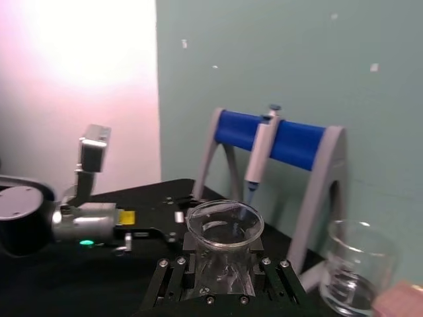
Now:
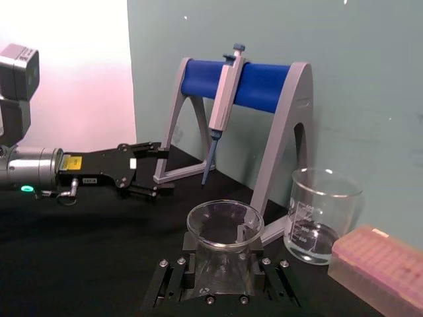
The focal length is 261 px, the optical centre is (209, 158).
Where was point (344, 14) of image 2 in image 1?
[373, 80]
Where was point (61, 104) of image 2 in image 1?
hidden
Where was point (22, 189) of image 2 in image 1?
[83, 242]
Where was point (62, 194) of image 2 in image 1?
[118, 248]
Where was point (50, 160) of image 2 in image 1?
[109, 217]
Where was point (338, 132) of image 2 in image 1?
[370, 186]
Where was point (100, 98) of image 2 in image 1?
[128, 135]
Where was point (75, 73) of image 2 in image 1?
[107, 113]
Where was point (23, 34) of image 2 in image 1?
[65, 80]
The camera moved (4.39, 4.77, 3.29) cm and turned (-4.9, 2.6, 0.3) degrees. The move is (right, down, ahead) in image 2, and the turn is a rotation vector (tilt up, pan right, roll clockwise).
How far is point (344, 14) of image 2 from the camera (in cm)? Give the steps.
In image 1: (373, 80)
Lens distortion: small
Corrected for the turn = (373, 80) rotated by (4.9, -2.6, -0.3) degrees = (361, 57)
Disparity in y = 57 - 14 = 43 px
Pixels from centre = 57 - 158 = -101 px
Depth = (focal length * move down - pixels from centre * move ahead) / disparity = (261 * 4.77 - (-101) * 3.29) / 43 = (1244.97 - (-332.29)) / 43 = 1577.26 / 43 = 36.7 cm
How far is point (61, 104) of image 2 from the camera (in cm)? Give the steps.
In image 1: hidden, so can't triangulate
Depth by eye ≈ 92.2 cm
